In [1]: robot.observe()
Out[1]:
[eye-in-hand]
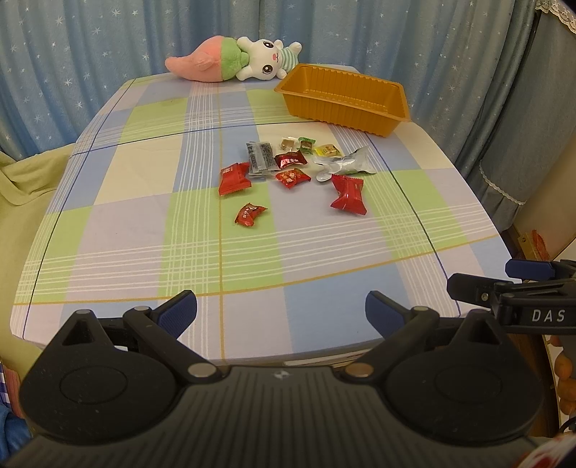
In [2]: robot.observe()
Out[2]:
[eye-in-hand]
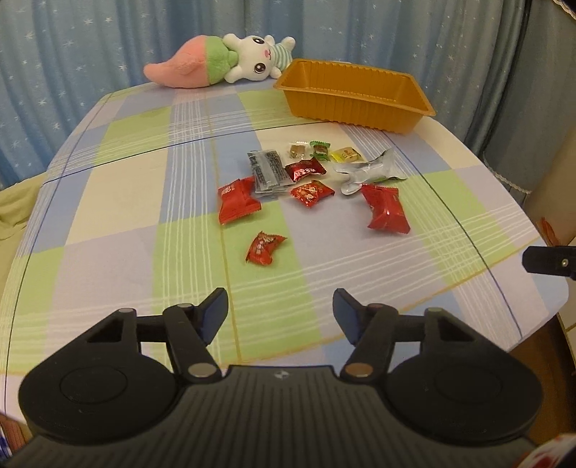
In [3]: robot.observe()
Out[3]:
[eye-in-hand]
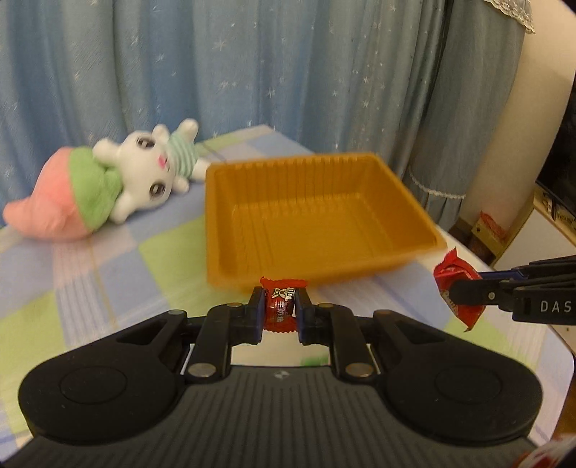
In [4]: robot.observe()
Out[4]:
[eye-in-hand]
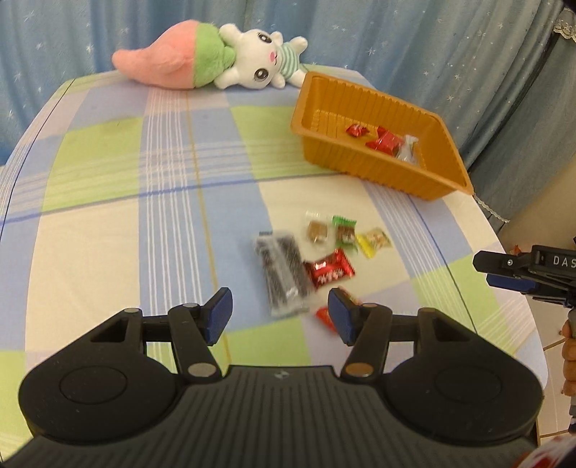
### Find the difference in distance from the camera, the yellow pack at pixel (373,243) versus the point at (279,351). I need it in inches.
2.9 in

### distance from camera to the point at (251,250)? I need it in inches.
11.0 in

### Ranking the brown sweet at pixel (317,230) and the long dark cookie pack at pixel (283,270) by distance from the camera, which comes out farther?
the brown sweet

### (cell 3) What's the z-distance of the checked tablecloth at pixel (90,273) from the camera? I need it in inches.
11.8 in

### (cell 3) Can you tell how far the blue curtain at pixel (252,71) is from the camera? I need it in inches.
22.9 in

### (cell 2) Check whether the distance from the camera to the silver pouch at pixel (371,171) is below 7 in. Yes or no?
no

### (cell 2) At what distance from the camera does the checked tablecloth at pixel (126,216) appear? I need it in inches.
12.2 in

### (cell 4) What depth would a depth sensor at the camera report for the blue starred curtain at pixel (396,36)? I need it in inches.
26.0 in

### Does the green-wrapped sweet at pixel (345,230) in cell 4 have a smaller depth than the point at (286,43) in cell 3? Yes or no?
yes

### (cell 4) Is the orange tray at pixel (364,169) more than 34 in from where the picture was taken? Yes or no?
no

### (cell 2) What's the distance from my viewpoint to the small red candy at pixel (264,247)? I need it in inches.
10.3 in

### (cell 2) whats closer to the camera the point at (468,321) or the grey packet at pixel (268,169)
the point at (468,321)

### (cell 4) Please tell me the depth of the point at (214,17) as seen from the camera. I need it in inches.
17.9 in

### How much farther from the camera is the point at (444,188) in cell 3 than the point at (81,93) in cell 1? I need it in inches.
16.8 in

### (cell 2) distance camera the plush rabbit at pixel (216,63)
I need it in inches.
20.1 in

